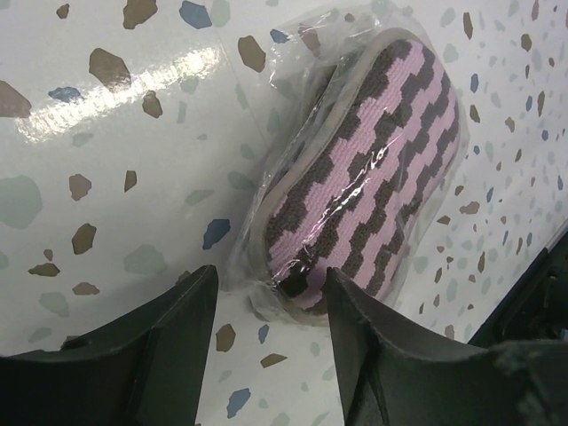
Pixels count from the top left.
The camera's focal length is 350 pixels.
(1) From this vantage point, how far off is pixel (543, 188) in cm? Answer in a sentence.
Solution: Pixel (543, 188) sits about 38.3 cm away.
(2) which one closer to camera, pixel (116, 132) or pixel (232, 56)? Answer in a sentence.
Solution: Pixel (116, 132) is closest.
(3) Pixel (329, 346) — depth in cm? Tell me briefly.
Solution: About 23.6 cm.
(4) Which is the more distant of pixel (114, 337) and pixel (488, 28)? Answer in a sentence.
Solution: The farther one is pixel (488, 28).
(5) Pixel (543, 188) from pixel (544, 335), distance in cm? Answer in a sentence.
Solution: That's roughly 16.6 cm.
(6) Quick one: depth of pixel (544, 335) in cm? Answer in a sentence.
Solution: It's roughly 38.8 cm from the lens.
